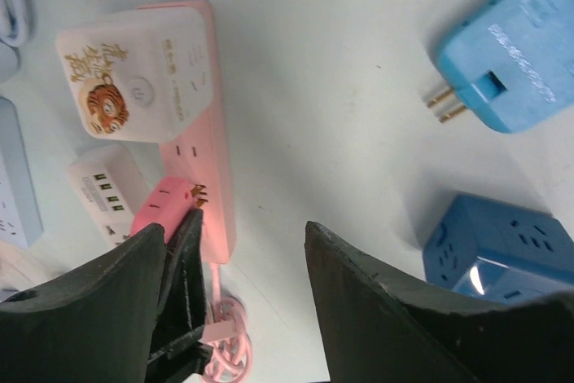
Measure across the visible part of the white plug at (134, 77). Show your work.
Actual span: about 7.4 cm
Edges: (70, 86), (210, 68)
Span in the image = sqrt((210 - 70)^2 + (86 - 68)^2) = 141 px
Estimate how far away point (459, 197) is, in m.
0.228
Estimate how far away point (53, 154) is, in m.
0.333
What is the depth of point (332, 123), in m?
0.232
